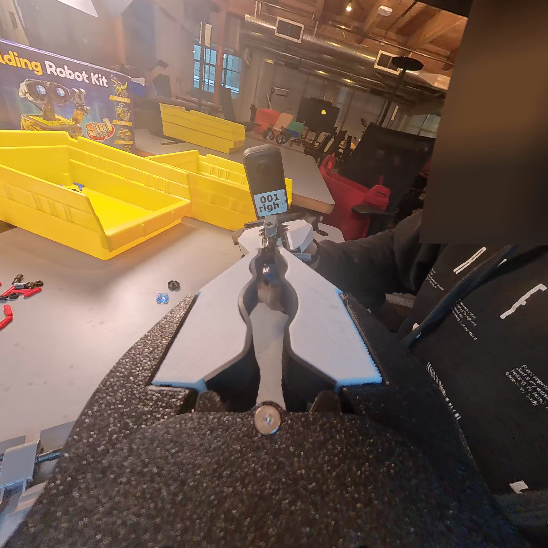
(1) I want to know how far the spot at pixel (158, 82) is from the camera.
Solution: Approximately 2602 mm.
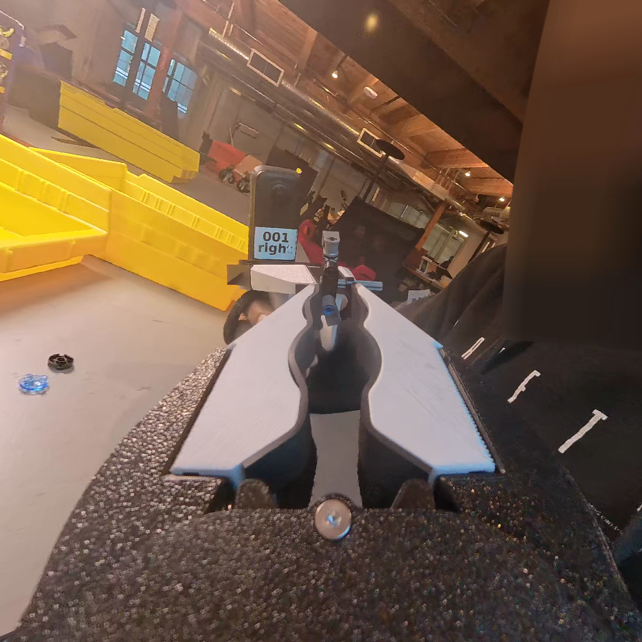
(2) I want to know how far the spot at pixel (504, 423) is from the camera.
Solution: Approximately 71 mm.
